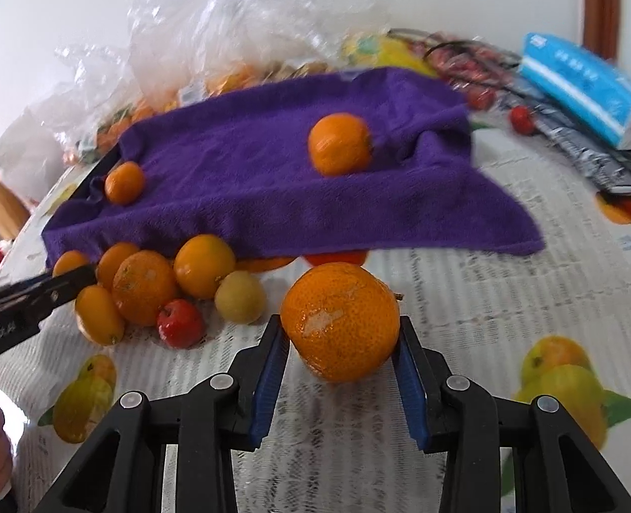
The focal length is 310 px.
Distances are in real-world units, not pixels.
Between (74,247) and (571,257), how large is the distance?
13.23 inches

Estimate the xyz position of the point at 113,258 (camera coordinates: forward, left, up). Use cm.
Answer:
(16.3, 12.7, -0.2)

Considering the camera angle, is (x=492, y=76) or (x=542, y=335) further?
(x=492, y=76)

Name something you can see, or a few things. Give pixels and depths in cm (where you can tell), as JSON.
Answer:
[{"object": "towel", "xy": [259, 184]}, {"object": "larger mandarin", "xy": [340, 320], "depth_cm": 9.3}, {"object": "blue tissue pack", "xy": [590, 97]}]

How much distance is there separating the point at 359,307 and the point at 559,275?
11.6cm

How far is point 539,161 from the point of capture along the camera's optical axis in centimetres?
18.1

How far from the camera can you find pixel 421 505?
3.07 inches

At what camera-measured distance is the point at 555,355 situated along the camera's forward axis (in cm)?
10.1

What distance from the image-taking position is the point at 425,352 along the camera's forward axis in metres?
0.090

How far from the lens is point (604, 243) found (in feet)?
0.405

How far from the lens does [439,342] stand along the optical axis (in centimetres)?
12.2

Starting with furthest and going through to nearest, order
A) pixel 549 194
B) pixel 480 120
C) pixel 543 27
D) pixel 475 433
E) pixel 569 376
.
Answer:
1. pixel 543 27
2. pixel 480 120
3. pixel 549 194
4. pixel 569 376
5. pixel 475 433

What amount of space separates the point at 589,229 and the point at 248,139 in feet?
0.944

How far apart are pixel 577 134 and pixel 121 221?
0.356m

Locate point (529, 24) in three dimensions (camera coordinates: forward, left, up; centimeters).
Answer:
(30.2, -34.3, 38.0)

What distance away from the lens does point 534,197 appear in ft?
0.531

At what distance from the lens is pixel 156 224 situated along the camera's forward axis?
168 millimetres
